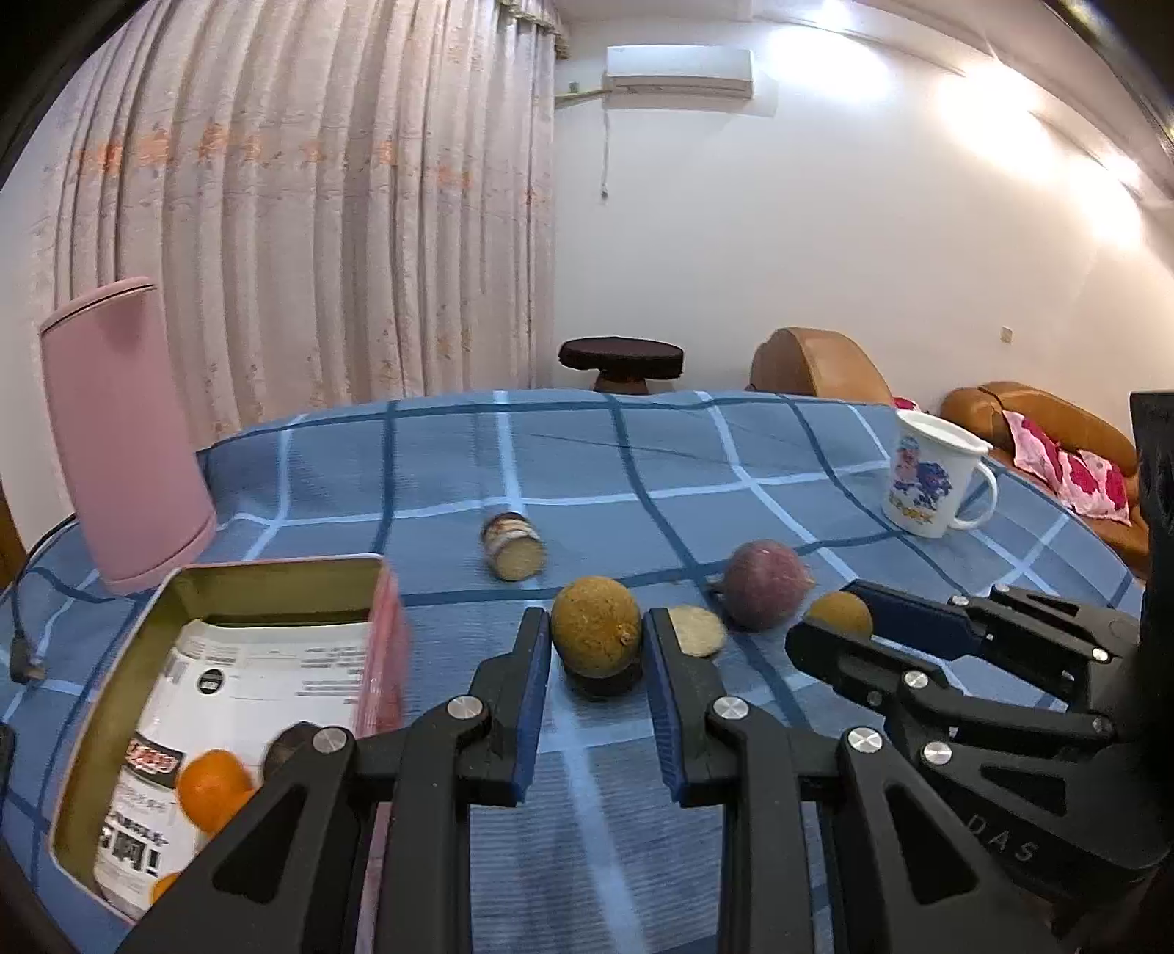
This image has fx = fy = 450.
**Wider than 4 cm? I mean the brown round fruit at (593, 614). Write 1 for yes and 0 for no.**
0

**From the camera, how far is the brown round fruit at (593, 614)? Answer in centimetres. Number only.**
11.1

